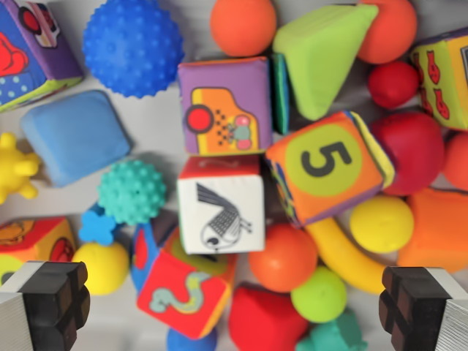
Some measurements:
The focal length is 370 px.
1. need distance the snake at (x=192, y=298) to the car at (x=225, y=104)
19.2 centimeters
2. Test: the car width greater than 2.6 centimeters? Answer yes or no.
yes
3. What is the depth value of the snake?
36.5 centimeters
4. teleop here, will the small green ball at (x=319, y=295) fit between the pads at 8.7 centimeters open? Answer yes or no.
yes
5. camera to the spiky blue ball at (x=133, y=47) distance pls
29.4 centimeters
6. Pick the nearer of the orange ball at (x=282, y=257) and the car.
the car
